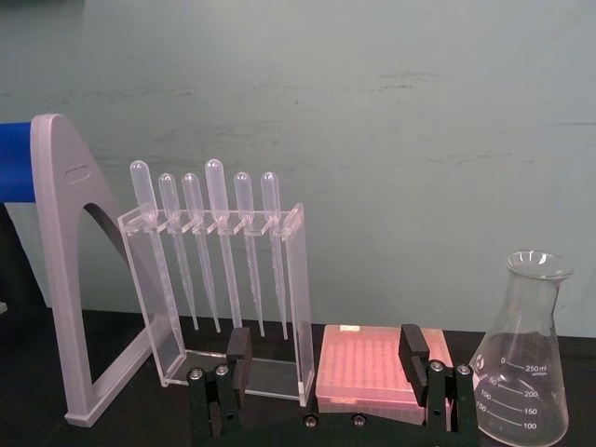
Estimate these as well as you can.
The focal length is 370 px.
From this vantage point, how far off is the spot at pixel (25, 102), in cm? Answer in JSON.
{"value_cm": 73.6}
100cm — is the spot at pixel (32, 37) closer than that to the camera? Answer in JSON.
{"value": true}
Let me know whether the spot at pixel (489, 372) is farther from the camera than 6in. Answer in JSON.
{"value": true}
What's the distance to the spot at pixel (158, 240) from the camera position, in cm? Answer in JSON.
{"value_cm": 33.6}
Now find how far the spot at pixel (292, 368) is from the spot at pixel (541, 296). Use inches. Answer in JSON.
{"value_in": 9.5}
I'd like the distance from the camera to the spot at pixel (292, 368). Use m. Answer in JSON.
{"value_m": 0.388}
